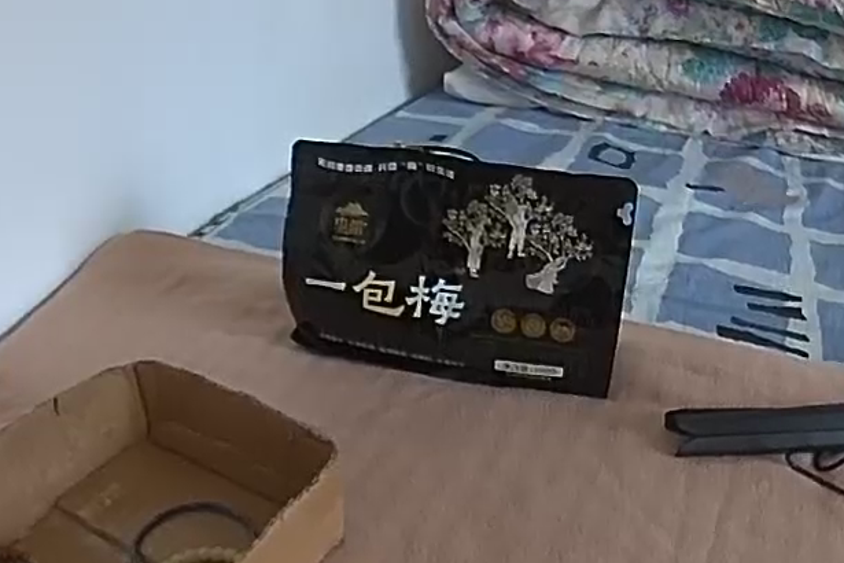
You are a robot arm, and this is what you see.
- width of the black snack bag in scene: 5.9 inches
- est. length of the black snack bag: 9.3 inches
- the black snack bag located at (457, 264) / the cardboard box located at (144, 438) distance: 9.3 inches
